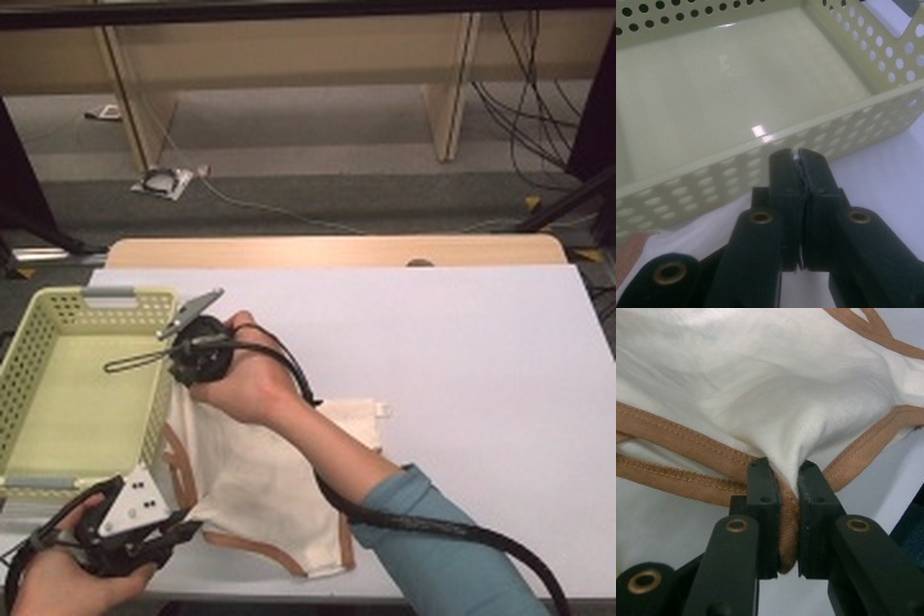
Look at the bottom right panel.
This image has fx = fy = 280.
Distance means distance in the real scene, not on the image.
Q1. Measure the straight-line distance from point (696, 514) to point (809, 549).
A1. 110 millimeters

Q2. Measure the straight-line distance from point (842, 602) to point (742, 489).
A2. 64 millimeters

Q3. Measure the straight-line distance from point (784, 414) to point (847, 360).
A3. 105 millimeters

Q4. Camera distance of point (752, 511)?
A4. 77 millimeters

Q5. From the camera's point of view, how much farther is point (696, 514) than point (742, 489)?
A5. 51 millimeters

